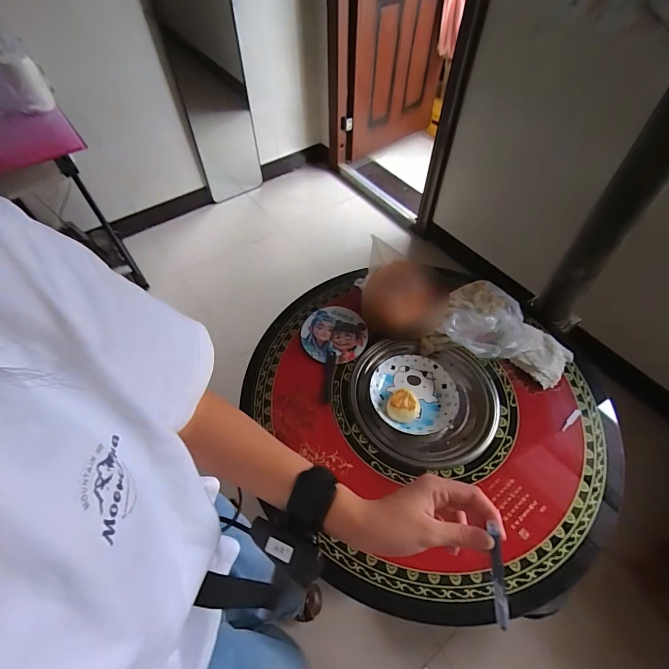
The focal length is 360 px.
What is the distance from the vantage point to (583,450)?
0.696 m

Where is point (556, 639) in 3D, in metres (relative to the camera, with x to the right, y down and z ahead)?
(0.557, 0.764, 0.911)

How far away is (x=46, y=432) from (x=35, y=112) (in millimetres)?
1595

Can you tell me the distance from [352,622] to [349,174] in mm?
2117

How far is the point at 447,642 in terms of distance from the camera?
0.991 m

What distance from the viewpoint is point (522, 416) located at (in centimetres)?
73.5

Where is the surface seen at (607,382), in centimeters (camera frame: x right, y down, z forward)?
(107.5, 19.0, 142.9)

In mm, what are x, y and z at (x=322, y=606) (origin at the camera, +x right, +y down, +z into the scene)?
(-36, 808, 1078)

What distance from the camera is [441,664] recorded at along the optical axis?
953 mm

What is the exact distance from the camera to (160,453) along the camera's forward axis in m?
0.264

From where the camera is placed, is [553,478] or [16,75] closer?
[553,478]

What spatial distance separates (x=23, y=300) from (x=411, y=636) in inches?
49.75

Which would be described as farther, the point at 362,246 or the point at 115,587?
the point at 362,246

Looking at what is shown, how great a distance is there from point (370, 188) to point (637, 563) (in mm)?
1970

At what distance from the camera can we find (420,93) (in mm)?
2058

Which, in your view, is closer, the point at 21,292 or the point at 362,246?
the point at 21,292

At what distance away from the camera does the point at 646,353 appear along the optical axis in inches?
52.55

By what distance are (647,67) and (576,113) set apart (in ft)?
0.797

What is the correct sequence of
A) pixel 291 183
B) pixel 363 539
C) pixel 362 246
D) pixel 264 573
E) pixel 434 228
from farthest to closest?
1. pixel 291 183
2. pixel 362 246
3. pixel 434 228
4. pixel 264 573
5. pixel 363 539

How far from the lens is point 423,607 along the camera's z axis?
56.3 cm

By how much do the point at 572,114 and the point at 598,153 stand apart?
0.176 meters

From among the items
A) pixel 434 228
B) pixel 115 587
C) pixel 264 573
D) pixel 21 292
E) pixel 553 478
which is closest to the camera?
pixel 21 292

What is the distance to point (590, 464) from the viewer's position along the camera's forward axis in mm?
683
